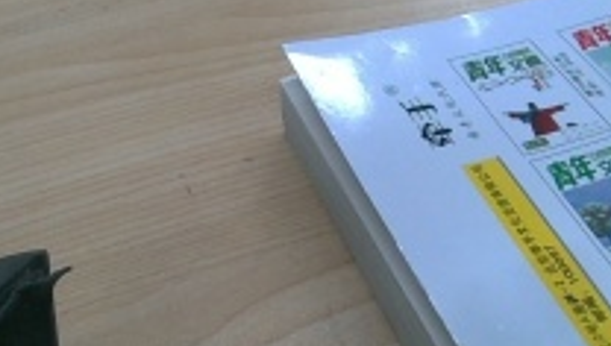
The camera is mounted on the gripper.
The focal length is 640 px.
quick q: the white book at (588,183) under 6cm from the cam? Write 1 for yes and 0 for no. 0
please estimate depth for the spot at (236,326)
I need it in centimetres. 14.5cm.
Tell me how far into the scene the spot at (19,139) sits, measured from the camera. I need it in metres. 0.187m.
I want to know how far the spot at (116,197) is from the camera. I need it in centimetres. 17.1cm.
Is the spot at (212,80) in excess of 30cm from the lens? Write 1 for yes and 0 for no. 0
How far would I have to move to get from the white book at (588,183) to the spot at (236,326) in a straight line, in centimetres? 8.4cm.
